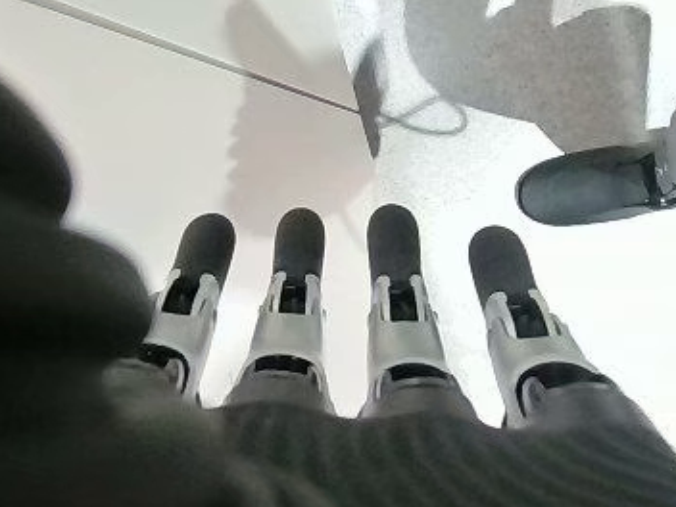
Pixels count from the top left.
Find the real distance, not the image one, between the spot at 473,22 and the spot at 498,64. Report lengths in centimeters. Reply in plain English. 4.5 centimeters
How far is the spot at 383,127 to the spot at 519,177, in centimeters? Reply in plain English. I get 13.8 centimeters.
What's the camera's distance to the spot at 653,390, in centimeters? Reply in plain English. I'd estimate 54.2 centimeters.
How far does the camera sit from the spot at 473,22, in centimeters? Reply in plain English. Estimated at 52.8 centimeters.
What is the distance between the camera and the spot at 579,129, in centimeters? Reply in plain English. Estimated at 52.2 centimeters.
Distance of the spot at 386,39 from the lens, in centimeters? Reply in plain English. The camera is 55.2 centimeters from the spot at 386,39.
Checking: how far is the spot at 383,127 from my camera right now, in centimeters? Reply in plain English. Close to 57.0 centimeters.
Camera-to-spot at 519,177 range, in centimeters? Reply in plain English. Roughly 54.5 centimeters.
